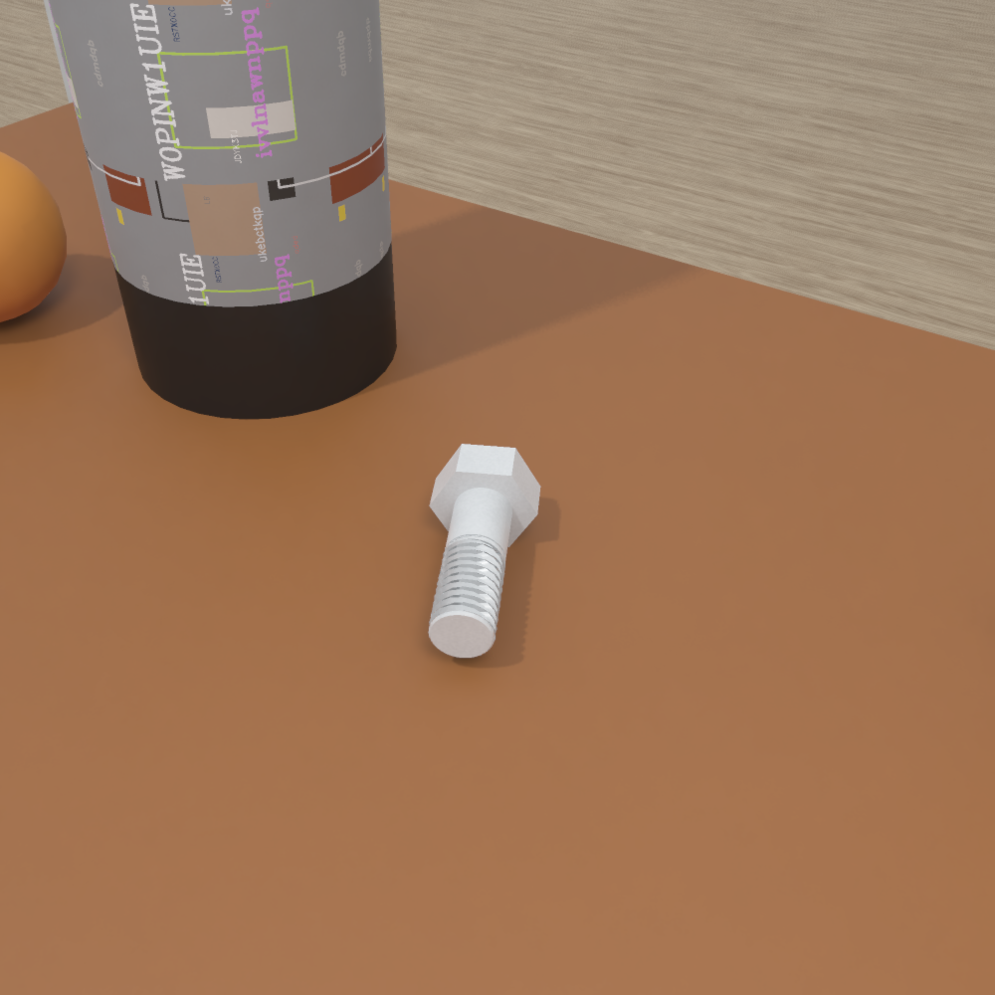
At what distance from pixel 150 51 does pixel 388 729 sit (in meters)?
0.174

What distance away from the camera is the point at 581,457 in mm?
308

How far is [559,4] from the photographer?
3.415m

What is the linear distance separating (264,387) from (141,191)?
66 mm

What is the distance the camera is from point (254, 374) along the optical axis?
0.310 metres

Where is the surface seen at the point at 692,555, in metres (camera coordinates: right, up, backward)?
(0.053, -0.016, -0.276)

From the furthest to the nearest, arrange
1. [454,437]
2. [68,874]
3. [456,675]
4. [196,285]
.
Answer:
[454,437] > [196,285] > [456,675] > [68,874]

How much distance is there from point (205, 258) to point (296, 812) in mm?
156

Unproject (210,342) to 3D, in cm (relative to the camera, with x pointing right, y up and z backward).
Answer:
(-8.5, 4.6, -30.3)

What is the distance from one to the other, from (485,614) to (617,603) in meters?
0.043

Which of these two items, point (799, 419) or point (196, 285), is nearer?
point (196, 285)

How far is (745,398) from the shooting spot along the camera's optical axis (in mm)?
334

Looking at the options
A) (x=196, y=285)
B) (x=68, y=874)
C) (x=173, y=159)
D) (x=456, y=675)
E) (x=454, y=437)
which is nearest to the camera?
(x=68, y=874)

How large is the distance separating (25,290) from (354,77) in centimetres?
14.5

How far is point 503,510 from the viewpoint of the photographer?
26.2 centimetres

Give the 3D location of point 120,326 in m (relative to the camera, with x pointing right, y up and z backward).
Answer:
(-0.134, 0.061, -0.362)

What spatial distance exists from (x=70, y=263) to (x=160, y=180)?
147 mm

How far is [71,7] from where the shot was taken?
25.3 cm

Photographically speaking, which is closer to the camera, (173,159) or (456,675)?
(456,675)

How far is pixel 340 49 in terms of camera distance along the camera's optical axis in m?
0.267

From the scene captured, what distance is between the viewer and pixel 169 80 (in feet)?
0.833

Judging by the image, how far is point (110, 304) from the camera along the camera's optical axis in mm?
373
